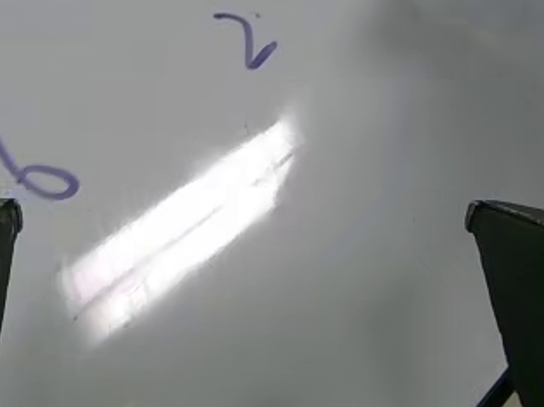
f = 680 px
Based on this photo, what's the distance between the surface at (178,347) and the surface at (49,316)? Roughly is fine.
Approx. 30 millimetres.
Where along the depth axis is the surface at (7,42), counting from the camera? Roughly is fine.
Approx. 168 millimetres.
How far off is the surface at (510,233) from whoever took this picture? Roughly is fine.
Approx. 100 millimetres.
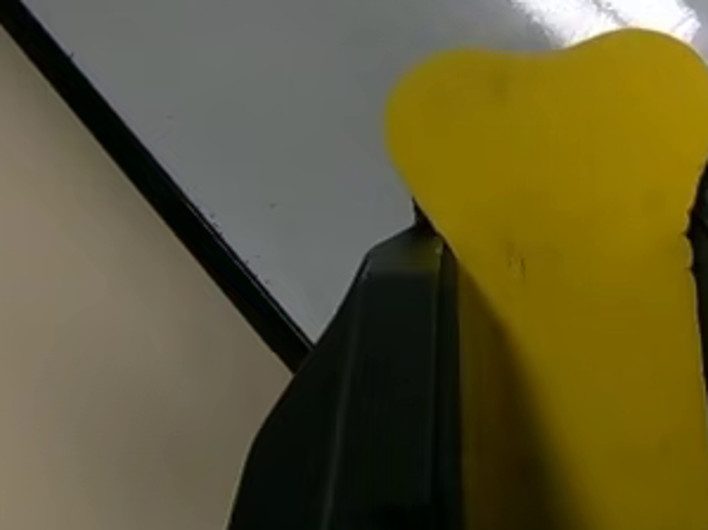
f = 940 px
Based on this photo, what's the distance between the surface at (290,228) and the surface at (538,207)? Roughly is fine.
Approx. 36 millimetres.
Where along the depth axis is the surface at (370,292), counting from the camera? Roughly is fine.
Approx. 84 millimetres.
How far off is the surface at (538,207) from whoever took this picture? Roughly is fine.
Approx. 92 millimetres.
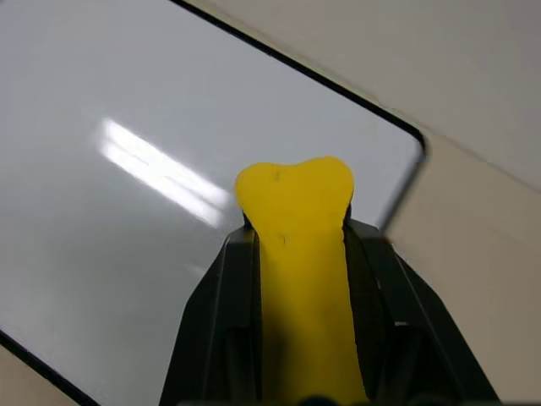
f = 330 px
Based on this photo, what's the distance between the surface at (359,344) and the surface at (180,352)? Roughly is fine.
Approx. 43 millimetres.
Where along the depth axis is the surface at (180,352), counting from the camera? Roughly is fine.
Approx. 59 millimetres.
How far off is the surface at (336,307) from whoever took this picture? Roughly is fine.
Approx. 86 millimetres.
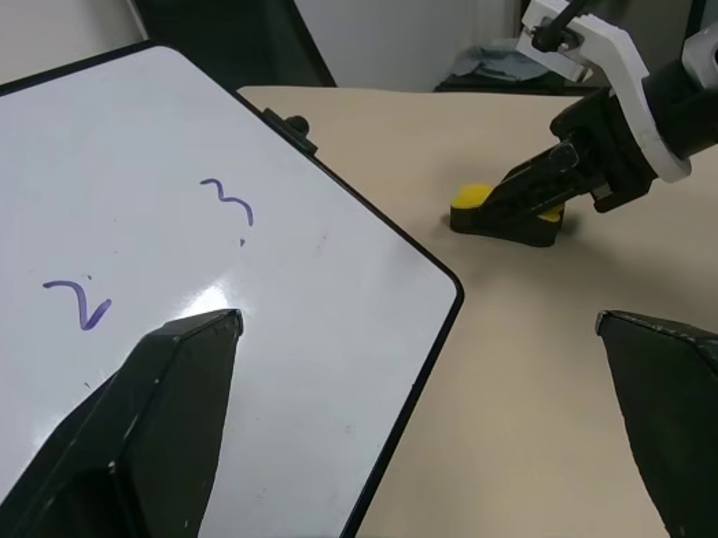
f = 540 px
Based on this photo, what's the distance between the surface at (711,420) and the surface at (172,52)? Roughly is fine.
Approx. 261 millimetres.
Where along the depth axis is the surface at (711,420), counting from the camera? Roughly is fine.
Approx. 67 millimetres.
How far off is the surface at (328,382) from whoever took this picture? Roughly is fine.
Approx. 193 millimetres.
